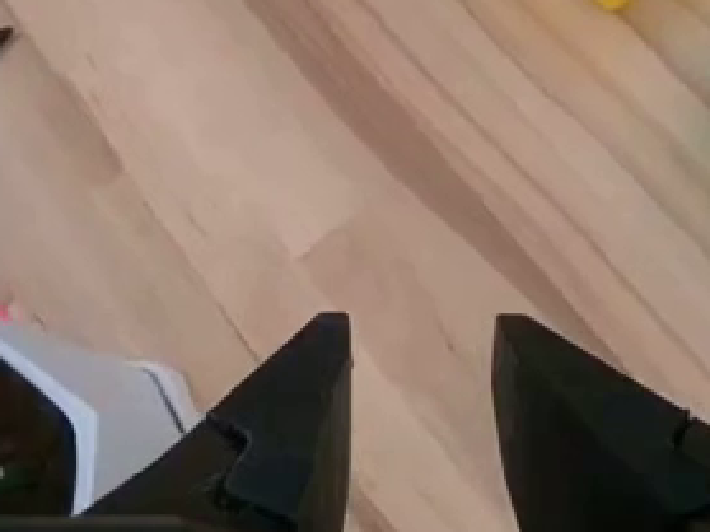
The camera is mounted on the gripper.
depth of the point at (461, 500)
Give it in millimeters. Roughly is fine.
397
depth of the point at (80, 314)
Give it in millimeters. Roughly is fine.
449
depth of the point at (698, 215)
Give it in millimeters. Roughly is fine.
397
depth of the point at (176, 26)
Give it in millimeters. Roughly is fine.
466
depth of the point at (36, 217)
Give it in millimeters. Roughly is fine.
464
